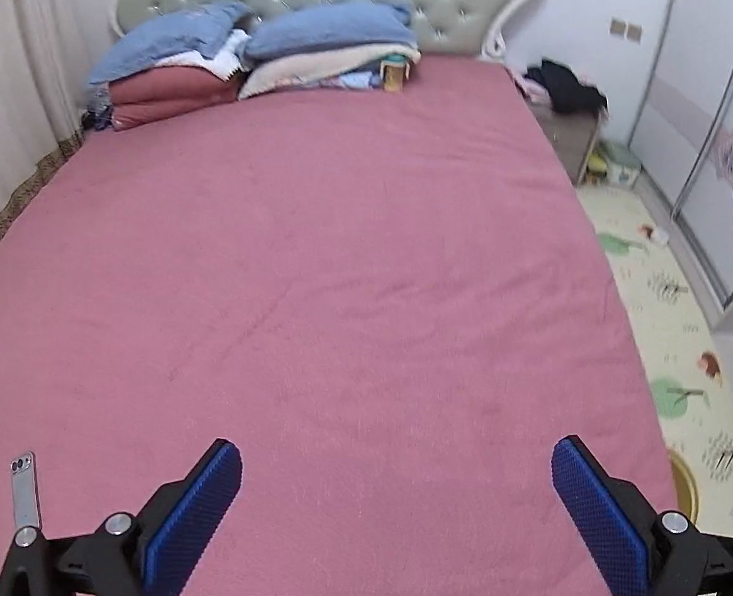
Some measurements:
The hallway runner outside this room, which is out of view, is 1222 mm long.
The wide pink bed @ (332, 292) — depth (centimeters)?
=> That's 64.6 centimetres.
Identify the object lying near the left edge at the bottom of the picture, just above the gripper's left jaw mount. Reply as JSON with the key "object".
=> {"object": "smartphone"}
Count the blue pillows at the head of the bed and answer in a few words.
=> Two blue pillows
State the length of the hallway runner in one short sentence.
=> The hallway runner is 1222 mm long.
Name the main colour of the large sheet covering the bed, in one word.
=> Pink
